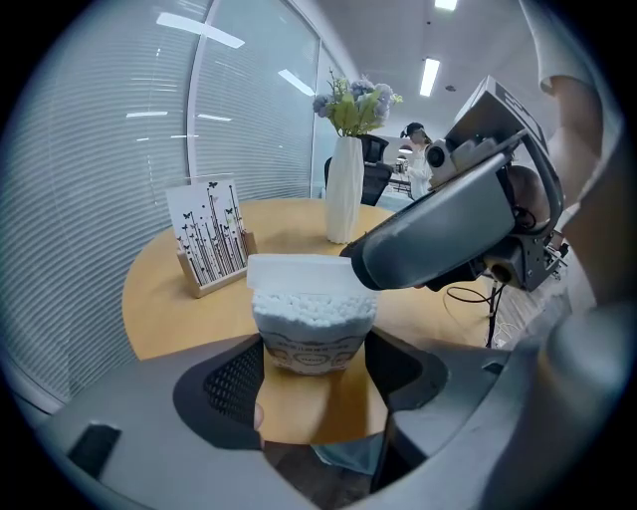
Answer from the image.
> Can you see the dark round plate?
No
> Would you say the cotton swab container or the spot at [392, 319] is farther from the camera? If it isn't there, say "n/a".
The spot at [392, 319]
